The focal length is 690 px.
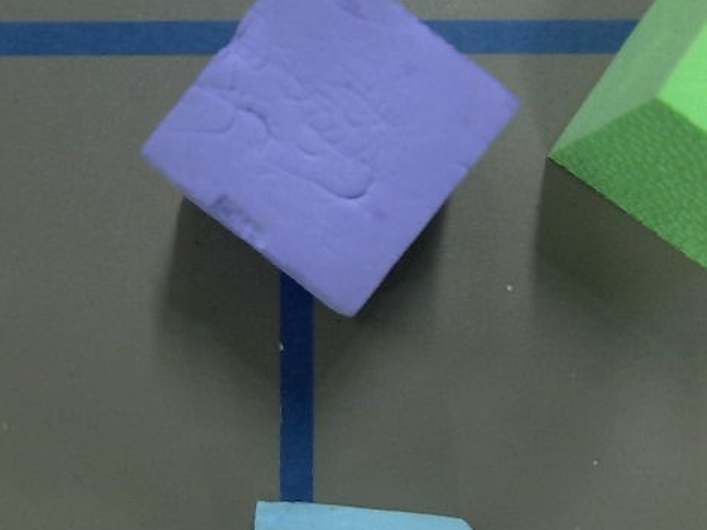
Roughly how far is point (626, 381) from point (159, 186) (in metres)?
0.151

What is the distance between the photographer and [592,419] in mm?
210

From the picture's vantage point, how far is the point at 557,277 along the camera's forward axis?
0.211 meters

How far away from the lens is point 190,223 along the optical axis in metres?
0.202

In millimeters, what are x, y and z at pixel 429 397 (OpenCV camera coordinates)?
(22, 40, 206)

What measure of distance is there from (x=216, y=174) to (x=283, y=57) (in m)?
0.029

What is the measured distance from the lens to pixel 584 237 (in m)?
0.213

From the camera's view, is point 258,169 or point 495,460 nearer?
point 258,169

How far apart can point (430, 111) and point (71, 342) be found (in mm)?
123

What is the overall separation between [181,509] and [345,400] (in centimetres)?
5.8

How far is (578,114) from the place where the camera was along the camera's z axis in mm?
211

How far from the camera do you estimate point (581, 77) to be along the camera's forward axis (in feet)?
0.705

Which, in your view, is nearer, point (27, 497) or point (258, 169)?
point (258, 169)

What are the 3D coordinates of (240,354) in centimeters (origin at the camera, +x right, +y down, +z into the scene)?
(-3.4, 2.6, 20.2)

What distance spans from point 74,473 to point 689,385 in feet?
0.608

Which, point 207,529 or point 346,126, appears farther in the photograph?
point 207,529

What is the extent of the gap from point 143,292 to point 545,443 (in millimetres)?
128

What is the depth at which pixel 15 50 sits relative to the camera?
0.200 m

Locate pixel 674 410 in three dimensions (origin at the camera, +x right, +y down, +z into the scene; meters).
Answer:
(0.096, 0.044, 0.212)

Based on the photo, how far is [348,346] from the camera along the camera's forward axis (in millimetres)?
205

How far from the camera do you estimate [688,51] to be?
0.154 m
